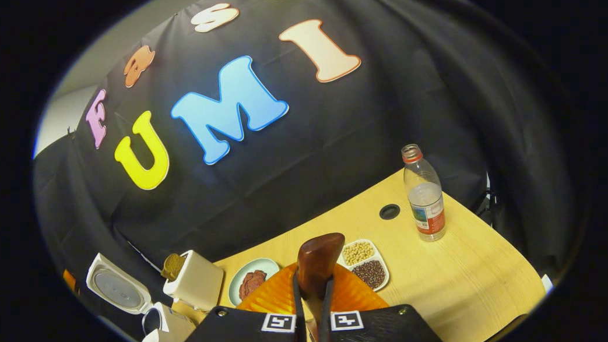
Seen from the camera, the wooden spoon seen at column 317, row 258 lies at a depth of 9.3 cm.
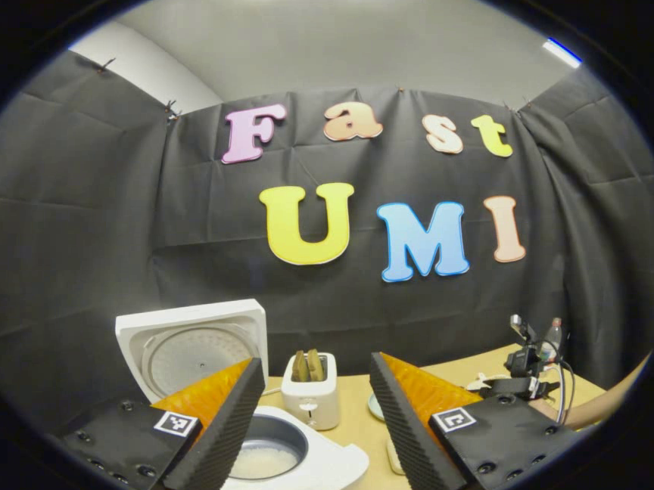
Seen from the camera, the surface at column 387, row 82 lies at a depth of 199.5 cm.
